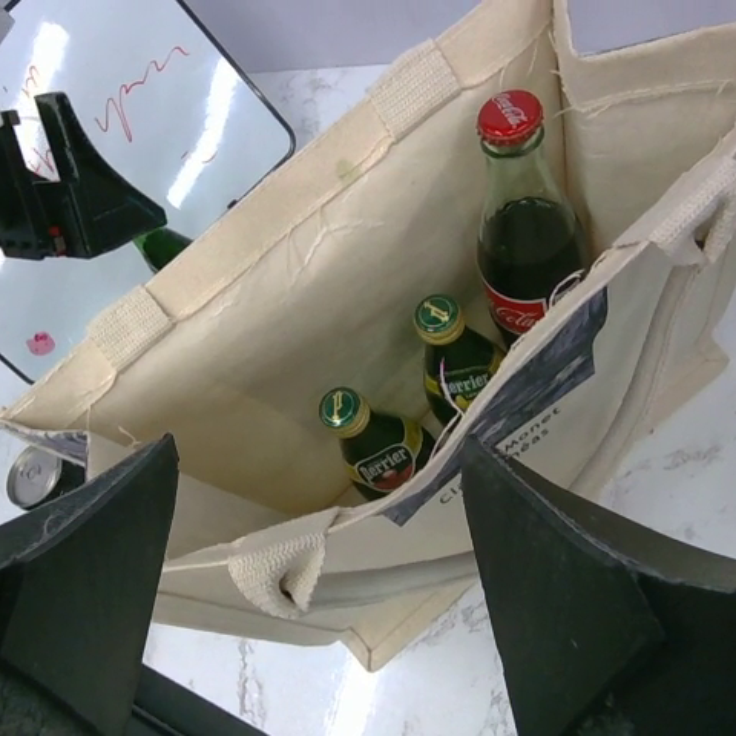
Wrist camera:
Q: Is the smaller green-capped bottle at (473, 359) at a distance of less than 0.4 m from the tips of the gripper fingers?
A: yep
Q: How far across, left or right, is the Perrier bottle at (384, 445) from the jaws? Tell me briefly.
A: Just about 0.040 m right.
Q: Could you tell me how far to the left or right the small green bottle at (163, 244) is from the fingers? Tell me briefly.
A: From here, 0.137 m left.
Q: The small green bottle at (163, 244): still ahead of the fingertips after they advance 0.56 m in the direction they face?
A: nope
Q: How far apart are the jaw tips and the Coca-Cola bottle at (534, 256)? Tell me briefly.
A: About 0.221 m.
